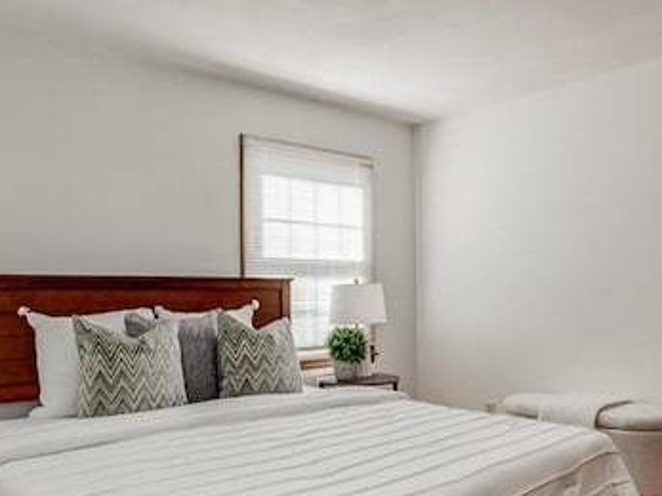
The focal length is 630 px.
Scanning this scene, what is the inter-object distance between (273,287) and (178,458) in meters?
2.24

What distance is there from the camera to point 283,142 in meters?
4.38

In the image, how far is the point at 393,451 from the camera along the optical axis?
213cm

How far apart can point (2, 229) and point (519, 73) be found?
320cm

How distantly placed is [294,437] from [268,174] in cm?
235

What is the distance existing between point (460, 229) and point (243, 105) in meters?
1.95

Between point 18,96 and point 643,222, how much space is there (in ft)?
12.1

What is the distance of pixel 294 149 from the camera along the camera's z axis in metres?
4.43

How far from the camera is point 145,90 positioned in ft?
12.3

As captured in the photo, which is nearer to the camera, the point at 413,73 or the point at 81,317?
the point at 81,317

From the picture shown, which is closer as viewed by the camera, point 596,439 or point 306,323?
point 596,439

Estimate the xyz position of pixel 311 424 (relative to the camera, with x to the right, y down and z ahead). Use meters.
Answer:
(-0.08, 0.73, 2.54)

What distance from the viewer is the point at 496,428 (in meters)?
2.49

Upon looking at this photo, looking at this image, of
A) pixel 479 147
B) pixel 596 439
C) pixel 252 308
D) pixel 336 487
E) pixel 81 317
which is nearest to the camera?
pixel 336 487

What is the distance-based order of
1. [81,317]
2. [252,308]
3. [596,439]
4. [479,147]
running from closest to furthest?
1. [596,439]
2. [81,317]
3. [252,308]
4. [479,147]

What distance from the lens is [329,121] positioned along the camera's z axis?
15.4 feet

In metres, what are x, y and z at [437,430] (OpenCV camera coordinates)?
(0.42, 0.72, 2.45)

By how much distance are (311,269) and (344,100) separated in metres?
1.25

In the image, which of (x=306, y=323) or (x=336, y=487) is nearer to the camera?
(x=336, y=487)

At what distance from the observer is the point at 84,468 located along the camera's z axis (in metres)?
1.91

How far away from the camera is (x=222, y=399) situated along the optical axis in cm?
300

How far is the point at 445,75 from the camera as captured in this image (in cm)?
409

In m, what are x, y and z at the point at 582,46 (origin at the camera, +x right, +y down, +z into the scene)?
(1.43, -1.14, 3.64)
